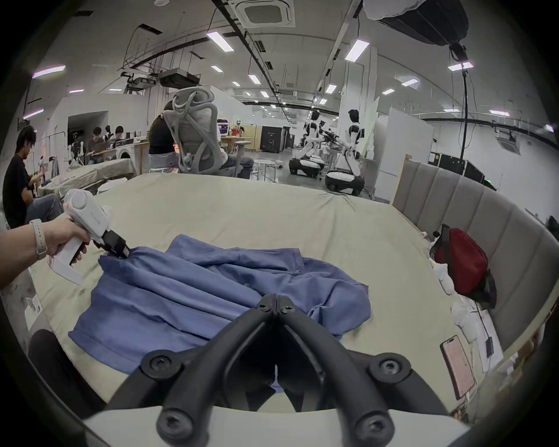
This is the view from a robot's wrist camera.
camera depth of the surface at (312, 143): 334 cm
camera depth of the surface at (185, 100): 83 cm
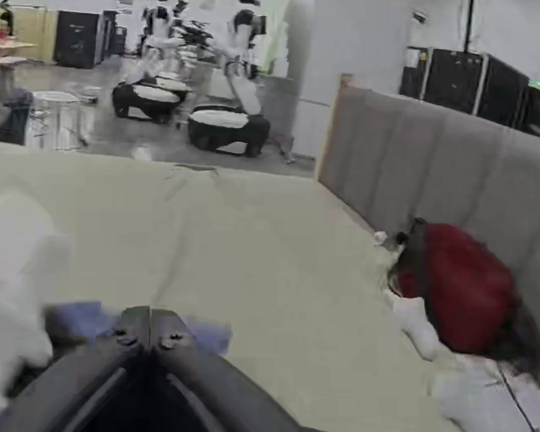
camera depth of the surface at (193, 261): 63 cm
camera depth of the surface at (88, 138): 263 cm
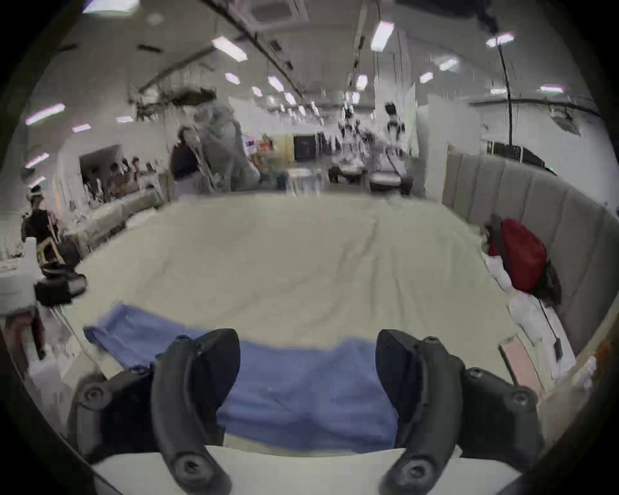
camera depth of the surface at (405, 142): 248 cm
camera depth of the surface at (436, 164): 228 cm
